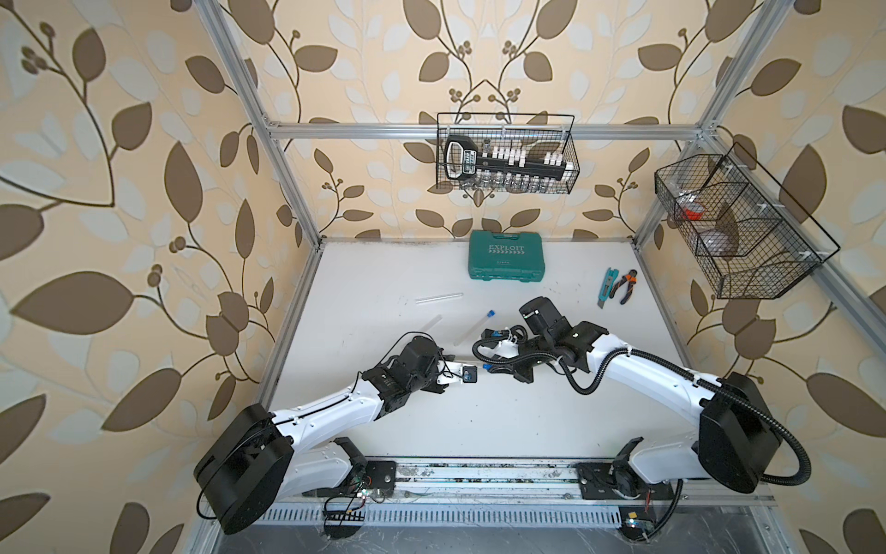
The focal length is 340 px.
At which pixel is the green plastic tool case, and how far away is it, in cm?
(525, 261), 111.0 cm
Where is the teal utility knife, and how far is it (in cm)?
(610, 277), 111.2 cm
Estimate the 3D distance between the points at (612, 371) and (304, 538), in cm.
69.3
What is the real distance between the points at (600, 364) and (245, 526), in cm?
55.4
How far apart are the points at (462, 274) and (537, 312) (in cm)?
50.0
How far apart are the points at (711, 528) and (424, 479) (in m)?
0.606
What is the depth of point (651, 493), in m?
0.735
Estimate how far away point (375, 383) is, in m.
0.619
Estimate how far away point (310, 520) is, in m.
0.714
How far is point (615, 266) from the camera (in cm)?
114.6
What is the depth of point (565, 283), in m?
1.110
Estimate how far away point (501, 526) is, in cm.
70.3
